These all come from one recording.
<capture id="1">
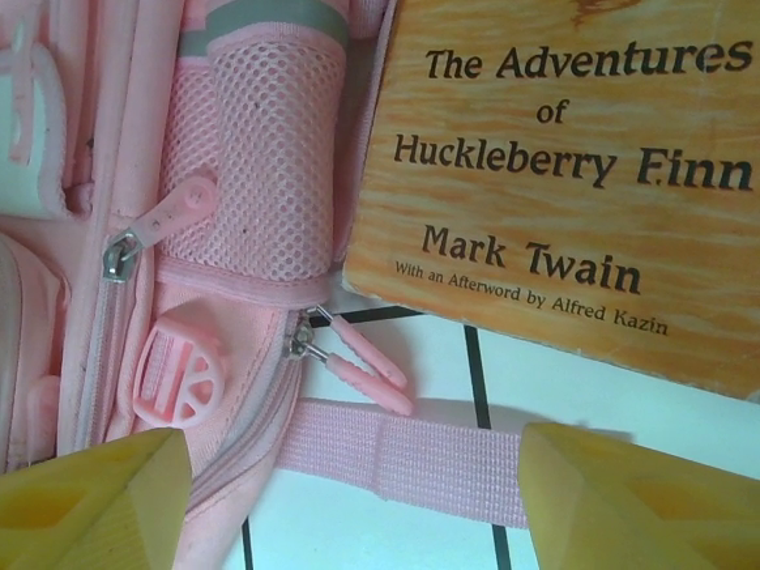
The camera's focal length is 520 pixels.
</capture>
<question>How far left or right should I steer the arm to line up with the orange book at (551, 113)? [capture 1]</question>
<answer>Right by 0.049 m</answer>
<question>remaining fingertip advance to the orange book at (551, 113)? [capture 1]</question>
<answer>0.061 m</answer>
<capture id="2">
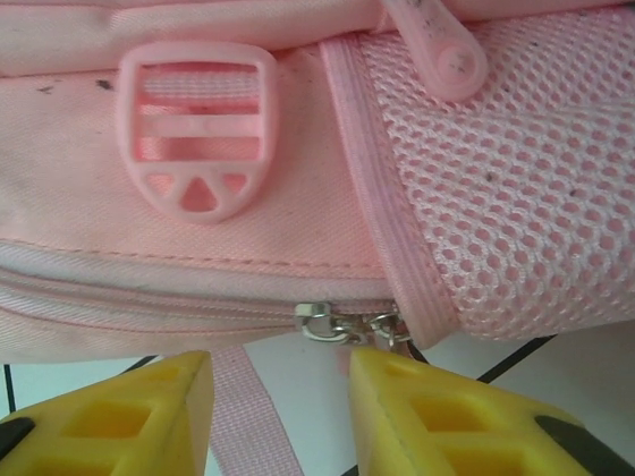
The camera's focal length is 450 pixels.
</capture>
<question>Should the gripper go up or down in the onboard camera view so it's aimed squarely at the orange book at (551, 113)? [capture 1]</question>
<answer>Up</answer>
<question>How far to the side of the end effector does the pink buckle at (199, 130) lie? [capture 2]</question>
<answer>Left by 0.018 m</answer>
